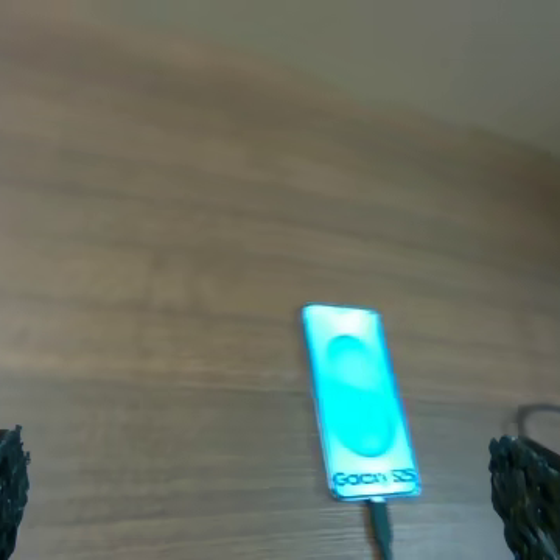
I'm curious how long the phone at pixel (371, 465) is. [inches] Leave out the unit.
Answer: 6
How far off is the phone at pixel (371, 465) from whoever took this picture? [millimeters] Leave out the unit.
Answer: 347
